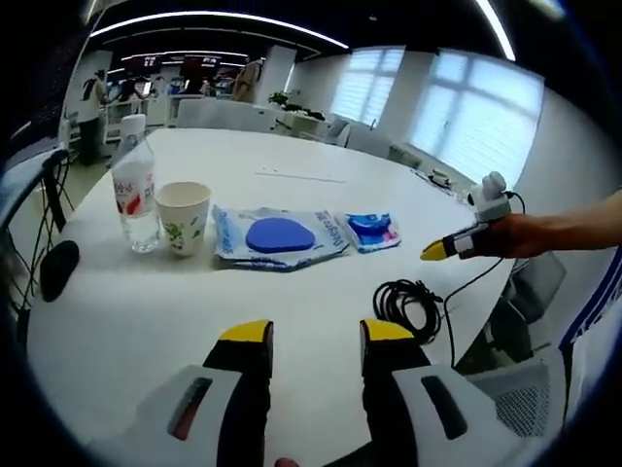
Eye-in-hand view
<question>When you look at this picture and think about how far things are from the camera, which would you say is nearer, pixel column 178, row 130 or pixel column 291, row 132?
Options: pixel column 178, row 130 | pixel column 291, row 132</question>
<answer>pixel column 178, row 130</answer>
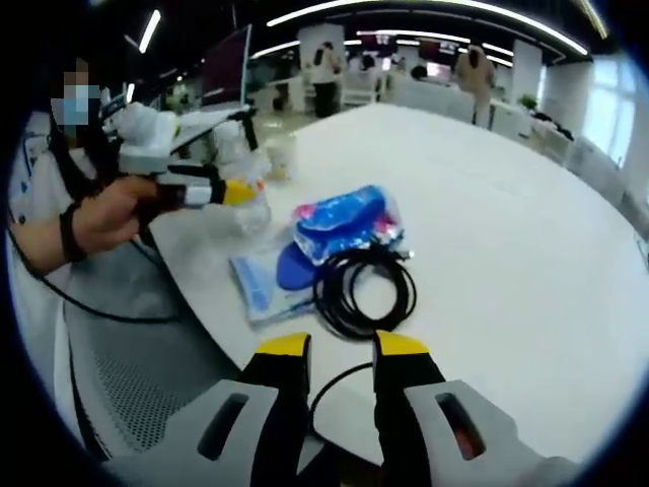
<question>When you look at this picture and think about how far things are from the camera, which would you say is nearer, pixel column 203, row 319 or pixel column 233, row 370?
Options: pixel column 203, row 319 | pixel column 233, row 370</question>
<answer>pixel column 233, row 370</answer>
